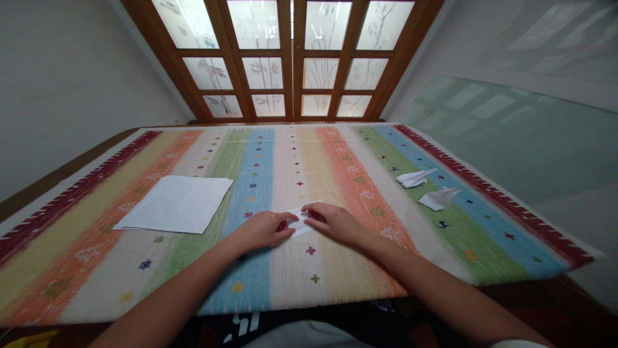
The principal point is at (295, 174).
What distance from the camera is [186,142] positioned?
665 millimetres

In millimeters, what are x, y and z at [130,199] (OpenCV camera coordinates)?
(-481, 96, 437)

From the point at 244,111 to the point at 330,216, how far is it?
2.289 metres

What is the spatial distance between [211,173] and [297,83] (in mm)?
1914

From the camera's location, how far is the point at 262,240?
282 mm

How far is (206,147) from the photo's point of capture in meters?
0.629

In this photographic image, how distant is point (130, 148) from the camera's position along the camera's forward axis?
64.0 centimetres

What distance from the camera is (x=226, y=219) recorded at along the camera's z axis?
0.383 m

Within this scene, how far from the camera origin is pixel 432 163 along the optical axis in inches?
22.57

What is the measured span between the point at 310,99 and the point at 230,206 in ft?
7.090

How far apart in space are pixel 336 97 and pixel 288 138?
67.69 inches

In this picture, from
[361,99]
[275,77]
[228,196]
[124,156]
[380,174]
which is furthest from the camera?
[361,99]

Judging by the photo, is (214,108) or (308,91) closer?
(308,91)

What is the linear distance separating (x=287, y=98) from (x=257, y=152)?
1803 millimetres

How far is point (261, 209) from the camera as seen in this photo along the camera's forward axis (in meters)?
0.410

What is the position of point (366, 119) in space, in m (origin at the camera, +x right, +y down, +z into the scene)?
(1.072, -1.108, 2.265)

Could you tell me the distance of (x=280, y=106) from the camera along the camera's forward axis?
202.8cm

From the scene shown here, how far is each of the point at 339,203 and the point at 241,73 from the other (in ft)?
6.912

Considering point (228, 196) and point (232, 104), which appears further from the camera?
point (232, 104)

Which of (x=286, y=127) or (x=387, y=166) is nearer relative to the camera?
(x=387, y=166)

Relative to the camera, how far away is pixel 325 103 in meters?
2.035

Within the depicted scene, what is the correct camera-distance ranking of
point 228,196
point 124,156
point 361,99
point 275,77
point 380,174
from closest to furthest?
1. point 228,196
2. point 380,174
3. point 124,156
4. point 275,77
5. point 361,99

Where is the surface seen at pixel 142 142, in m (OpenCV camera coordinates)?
(-0.694, -0.194, 0.678)
